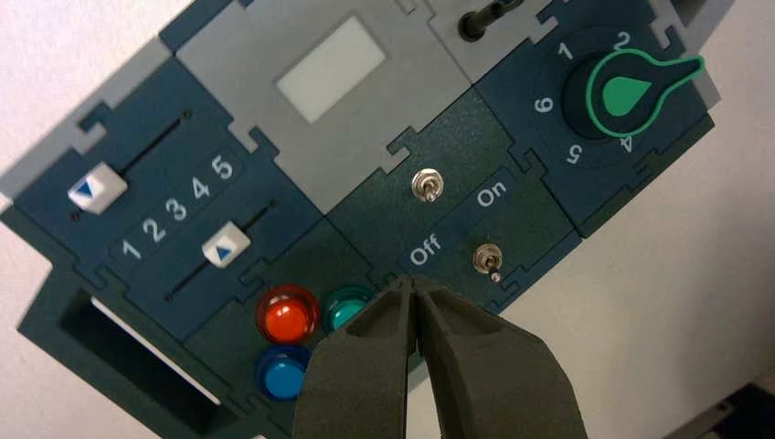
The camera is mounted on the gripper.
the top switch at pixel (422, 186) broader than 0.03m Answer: no
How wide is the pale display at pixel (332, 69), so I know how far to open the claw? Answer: 0.026m
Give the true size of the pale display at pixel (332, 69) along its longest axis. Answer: 0.049m
